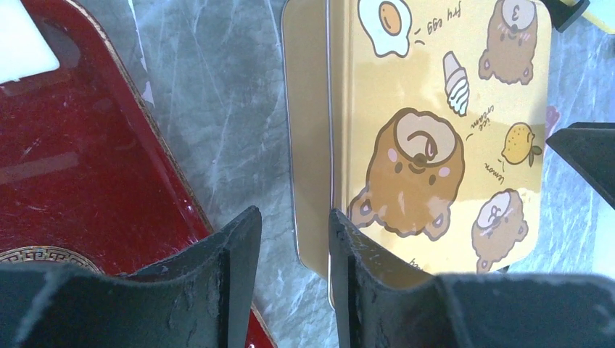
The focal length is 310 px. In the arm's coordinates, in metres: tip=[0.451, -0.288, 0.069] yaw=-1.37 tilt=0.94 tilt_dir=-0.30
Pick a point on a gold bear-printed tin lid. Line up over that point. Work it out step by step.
Gold bear-printed tin lid: pixel (441, 61)
Spot straight below the gripper: (252, 197)
Offset right in the picture ≈ 0.075 m
Offset up in the picture ≈ 0.076 m
Picture right, in the arm's axes = (cos(yaw), sin(yaw)) = (cos(-1.37), sin(-1.37)) = (0.199, -0.980)
Picture up, in the arm's axes = (-sin(yaw), cos(yaw)) = (0.980, 0.199)
Move = offset right · picture right + offset up · picture up = 0.075 · (0.199, -0.980) + 0.076 · (0.980, 0.199) = (0.089, -0.058) m
Target = tip + move = (0.451, -0.288) + (0.089, -0.058) = (0.540, -0.346) m
Distance to move = √(0.089² + (-0.058)²) = 0.106 m
Lined up already (within 0.02 m)? 0.106 ≥ 0.02, so no
